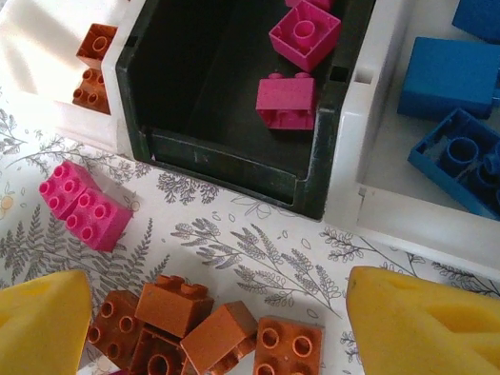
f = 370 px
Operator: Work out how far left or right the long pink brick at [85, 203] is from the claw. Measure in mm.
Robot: left by 88 mm
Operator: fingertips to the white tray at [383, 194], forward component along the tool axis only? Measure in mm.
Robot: ~69 mm
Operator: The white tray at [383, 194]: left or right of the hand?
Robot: right
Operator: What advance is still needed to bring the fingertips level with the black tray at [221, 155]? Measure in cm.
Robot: ~11.0 cm
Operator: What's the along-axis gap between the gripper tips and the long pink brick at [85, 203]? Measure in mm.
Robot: ~145 mm
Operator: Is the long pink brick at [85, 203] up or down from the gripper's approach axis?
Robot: down
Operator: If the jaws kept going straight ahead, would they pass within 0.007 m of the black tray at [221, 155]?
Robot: no
